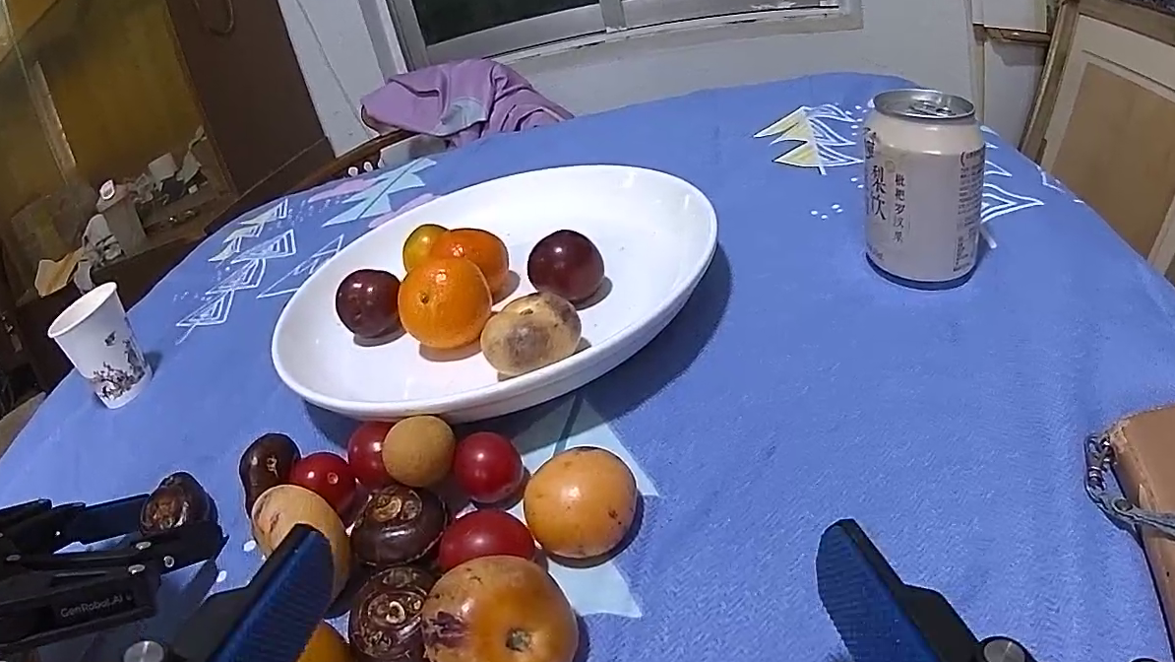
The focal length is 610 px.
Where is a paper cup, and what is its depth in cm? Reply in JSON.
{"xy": [90, 332], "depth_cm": 34.9}
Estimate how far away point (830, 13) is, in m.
1.156
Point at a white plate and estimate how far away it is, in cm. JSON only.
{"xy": [648, 221], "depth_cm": 36.5}
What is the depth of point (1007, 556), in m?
0.152
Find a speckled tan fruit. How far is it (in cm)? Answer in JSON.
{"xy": [417, 448], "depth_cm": 21.8}
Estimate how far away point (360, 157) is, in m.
1.195
